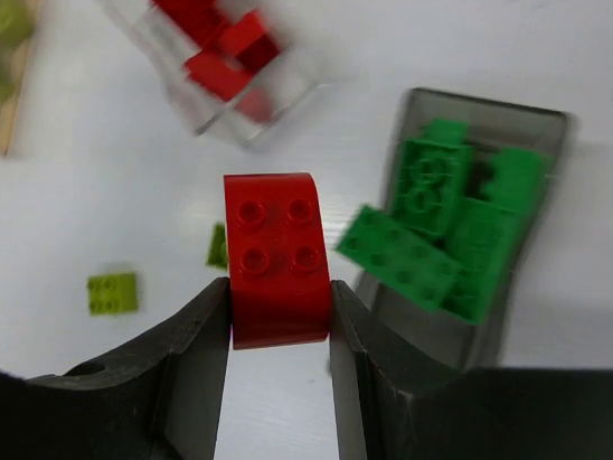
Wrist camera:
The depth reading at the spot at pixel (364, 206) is 24.1 cm.
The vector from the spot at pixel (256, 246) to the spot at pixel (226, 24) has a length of 22.9 cm.
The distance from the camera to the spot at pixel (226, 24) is 30.4 cm.
